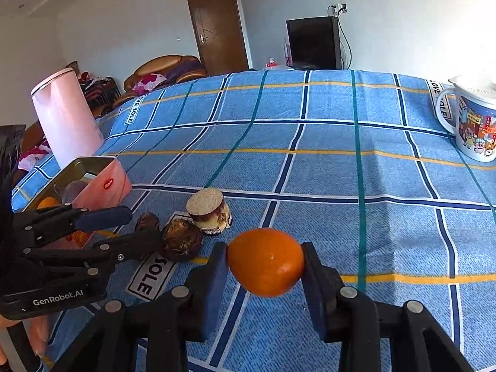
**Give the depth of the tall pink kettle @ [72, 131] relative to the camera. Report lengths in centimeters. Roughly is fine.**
36 centimeters

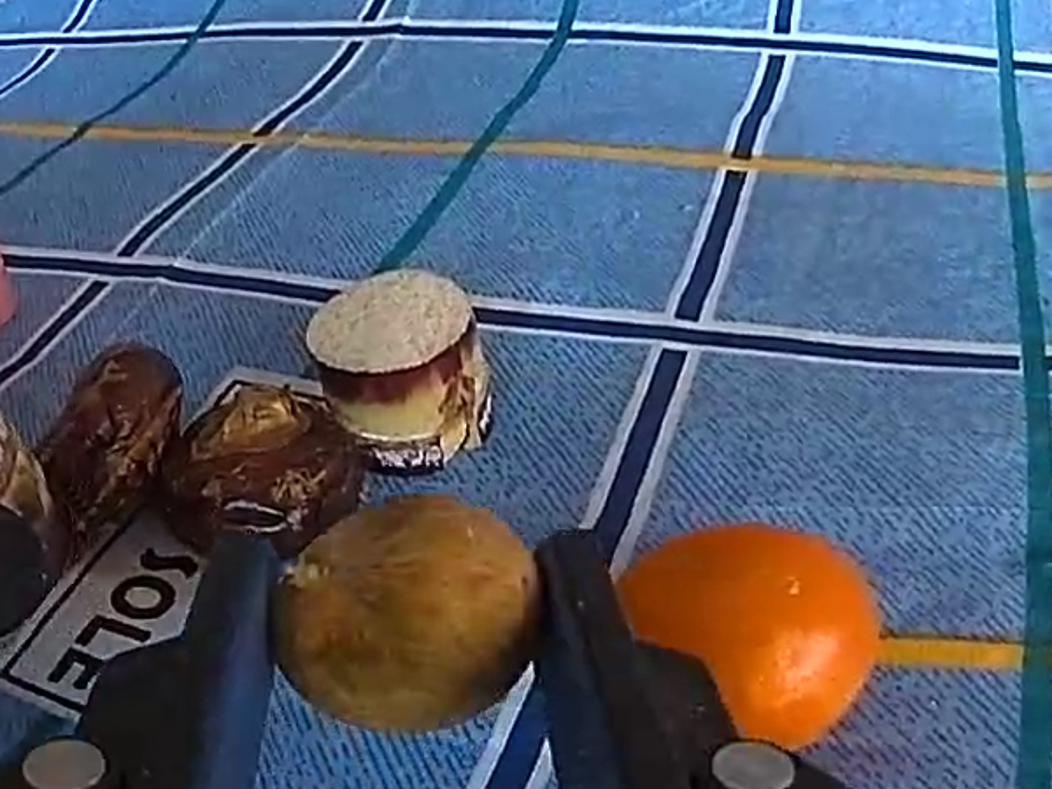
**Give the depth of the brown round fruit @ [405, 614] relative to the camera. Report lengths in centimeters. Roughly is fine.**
10 centimeters

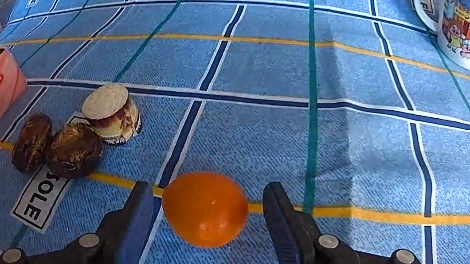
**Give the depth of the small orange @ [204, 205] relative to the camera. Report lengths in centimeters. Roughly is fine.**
10 centimeters

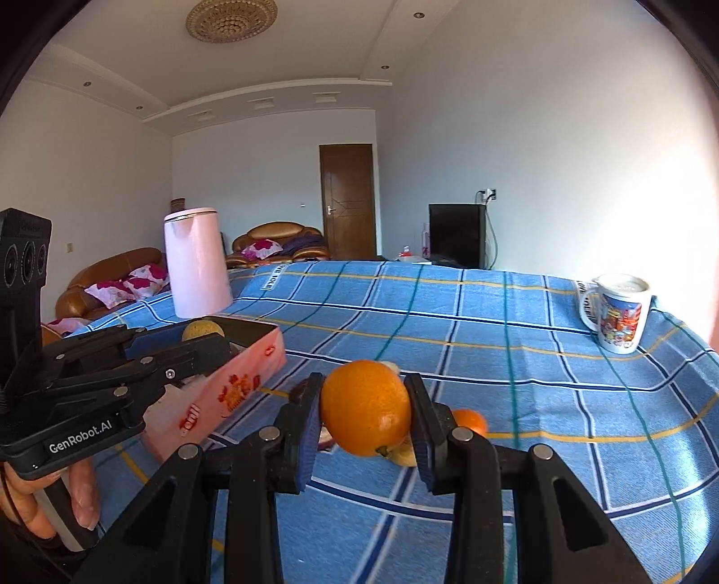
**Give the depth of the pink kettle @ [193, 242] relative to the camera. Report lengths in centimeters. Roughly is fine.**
45 centimeters

